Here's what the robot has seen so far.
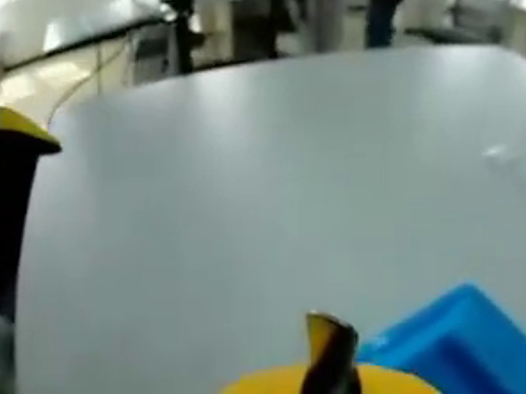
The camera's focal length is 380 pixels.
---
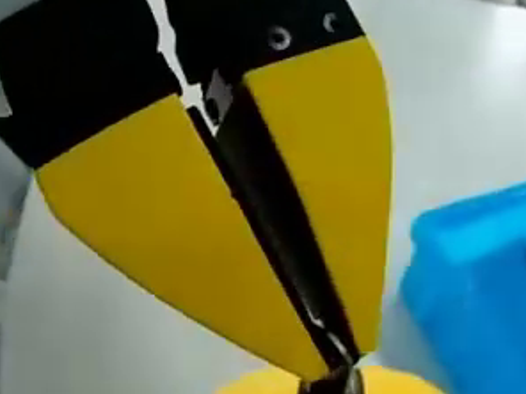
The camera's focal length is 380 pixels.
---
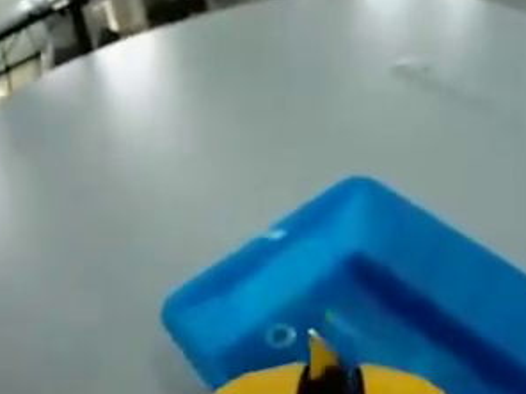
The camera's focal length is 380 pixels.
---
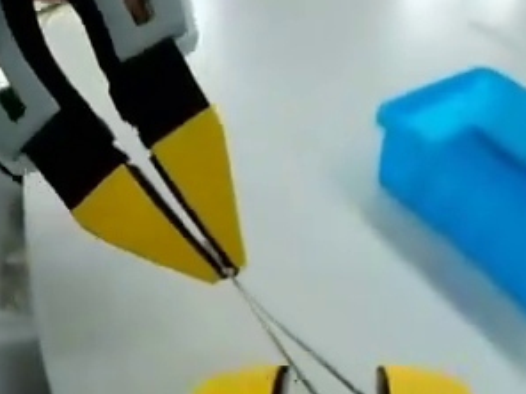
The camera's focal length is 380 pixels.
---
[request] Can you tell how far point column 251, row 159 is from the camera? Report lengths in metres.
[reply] Estimated at 0.263 meters.
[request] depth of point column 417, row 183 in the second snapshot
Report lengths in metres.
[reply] 0.254 meters from the camera.
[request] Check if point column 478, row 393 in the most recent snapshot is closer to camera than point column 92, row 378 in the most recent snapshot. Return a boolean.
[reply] True
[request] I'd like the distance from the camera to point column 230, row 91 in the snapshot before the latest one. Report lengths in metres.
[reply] 0.405 meters or so.
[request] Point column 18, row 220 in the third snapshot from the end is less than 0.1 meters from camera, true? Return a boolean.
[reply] False
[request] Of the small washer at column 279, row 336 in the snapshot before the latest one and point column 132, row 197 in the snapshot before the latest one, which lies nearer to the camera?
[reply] the small washer at column 279, row 336 in the snapshot before the latest one
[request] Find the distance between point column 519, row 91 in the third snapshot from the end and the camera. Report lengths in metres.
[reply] Estimated at 0.370 meters.
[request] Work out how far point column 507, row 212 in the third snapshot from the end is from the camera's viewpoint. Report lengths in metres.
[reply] Estimated at 0.184 meters.
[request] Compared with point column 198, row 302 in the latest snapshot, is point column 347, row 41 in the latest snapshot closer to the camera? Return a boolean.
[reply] False
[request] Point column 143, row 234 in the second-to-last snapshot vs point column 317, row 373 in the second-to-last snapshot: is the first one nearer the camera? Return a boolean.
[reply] False
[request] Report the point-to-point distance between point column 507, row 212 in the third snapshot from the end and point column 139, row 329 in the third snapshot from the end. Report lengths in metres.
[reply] That's roughly 0.214 meters.
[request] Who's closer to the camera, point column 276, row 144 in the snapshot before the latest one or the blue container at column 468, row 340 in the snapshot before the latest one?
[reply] Closer: the blue container at column 468, row 340 in the snapshot before the latest one
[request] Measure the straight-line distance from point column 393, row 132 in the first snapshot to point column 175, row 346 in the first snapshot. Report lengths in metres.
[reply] My estimate is 0.399 meters.
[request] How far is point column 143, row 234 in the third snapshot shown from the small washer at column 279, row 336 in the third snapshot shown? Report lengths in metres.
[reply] Close to 0.125 meters.
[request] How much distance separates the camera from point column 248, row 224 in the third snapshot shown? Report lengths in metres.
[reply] 0.252 meters or so.
